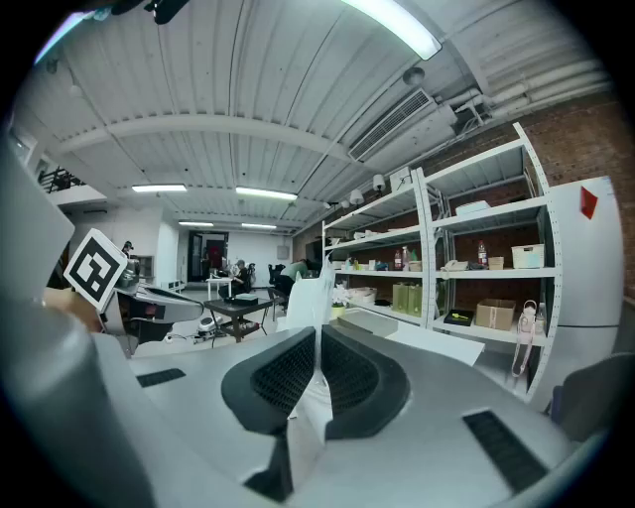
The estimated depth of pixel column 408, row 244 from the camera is 1.91 metres.
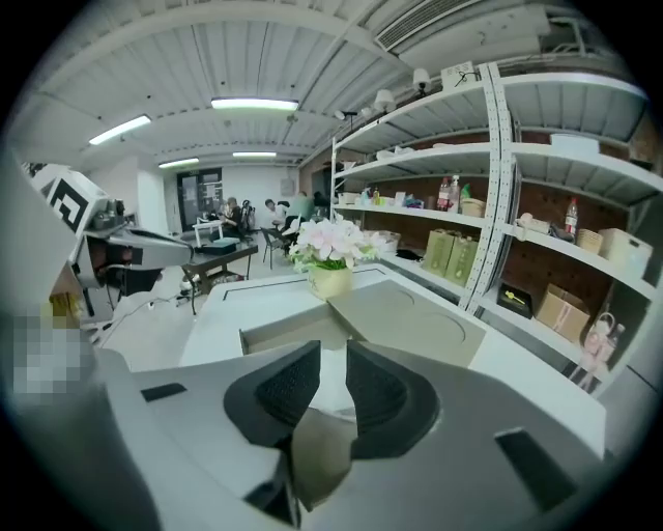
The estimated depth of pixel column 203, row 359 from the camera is 0.19 metres.
